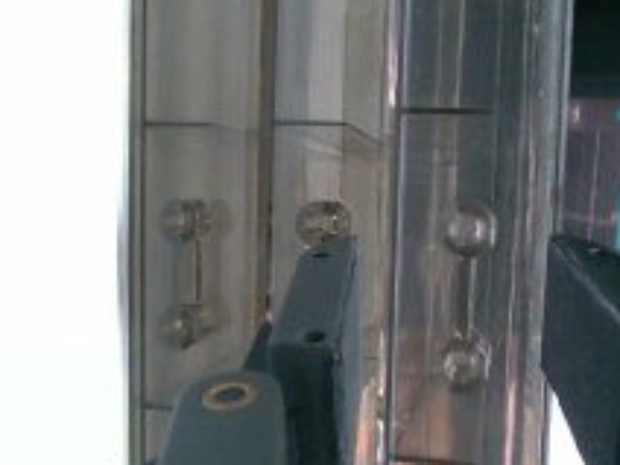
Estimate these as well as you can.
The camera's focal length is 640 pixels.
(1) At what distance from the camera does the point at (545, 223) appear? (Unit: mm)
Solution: 104 mm.
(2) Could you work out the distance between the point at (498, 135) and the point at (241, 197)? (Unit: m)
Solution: 0.064 m.
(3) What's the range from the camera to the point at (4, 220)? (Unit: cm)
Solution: 12.9 cm.
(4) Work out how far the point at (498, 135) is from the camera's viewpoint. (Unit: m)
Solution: 0.105 m.
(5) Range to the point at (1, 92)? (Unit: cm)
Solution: 12.7 cm.
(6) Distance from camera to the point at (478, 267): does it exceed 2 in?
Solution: Yes.
